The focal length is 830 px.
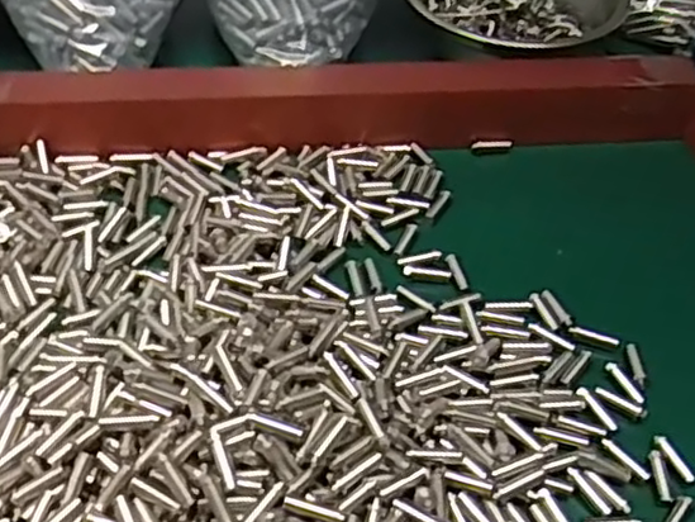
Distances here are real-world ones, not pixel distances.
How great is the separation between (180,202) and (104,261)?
5.1 centimetres

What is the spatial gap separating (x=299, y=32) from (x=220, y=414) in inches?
8.98

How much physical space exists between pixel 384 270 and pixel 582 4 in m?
0.217

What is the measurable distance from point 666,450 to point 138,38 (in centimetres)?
33.0

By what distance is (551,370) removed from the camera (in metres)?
0.345

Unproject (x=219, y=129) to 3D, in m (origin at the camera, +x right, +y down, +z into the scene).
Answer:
(-0.065, -0.067, 0.425)

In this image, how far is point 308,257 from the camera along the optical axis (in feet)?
1.234

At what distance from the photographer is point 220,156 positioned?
0.425 meters

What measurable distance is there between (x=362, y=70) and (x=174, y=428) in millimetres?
227

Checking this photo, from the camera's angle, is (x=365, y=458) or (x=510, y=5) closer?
(x=365, y=458)

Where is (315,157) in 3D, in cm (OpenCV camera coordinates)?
(-1.6, -5.2, 42.0)

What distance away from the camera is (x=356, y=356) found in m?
0.333

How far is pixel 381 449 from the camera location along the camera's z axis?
0.302 m

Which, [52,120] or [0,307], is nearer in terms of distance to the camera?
[0,307]

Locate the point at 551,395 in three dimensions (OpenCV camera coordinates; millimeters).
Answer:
(81, 53, 333)

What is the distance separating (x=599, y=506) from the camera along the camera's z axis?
304mm

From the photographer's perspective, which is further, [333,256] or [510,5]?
[510,5]

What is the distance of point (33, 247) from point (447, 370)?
0.192m

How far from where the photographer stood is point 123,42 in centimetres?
43.8

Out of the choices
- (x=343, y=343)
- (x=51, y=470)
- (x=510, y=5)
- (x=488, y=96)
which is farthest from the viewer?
(x=510, y=5)

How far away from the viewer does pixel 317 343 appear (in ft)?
1.093

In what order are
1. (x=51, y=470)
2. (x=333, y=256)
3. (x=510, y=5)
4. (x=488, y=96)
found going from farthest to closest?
(x=510, y=5) → (x=488, y=96) → (x=333, y=256) → (x=51, y=470)

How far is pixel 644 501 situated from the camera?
31.4 centimetres
